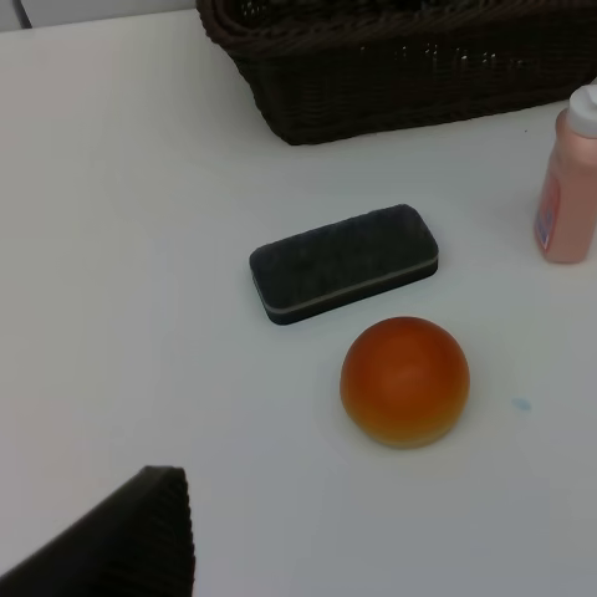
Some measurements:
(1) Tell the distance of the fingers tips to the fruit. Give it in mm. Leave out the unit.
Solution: 253
